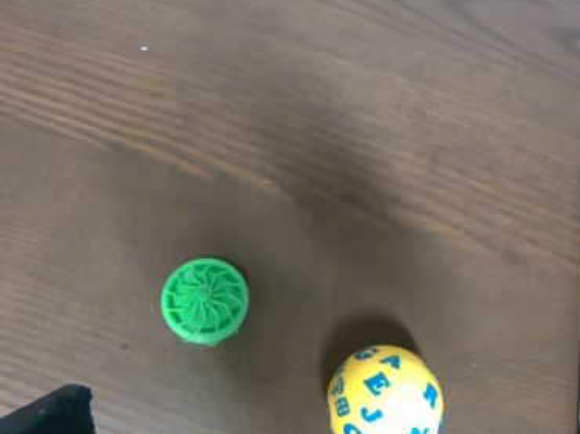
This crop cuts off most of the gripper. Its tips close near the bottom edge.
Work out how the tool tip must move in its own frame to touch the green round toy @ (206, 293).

2.9 inches left, 3.8 inches down and 7.5 inches forward

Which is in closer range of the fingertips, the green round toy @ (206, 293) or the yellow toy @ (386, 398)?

yellow toy

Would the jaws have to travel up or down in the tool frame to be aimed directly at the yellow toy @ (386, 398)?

down

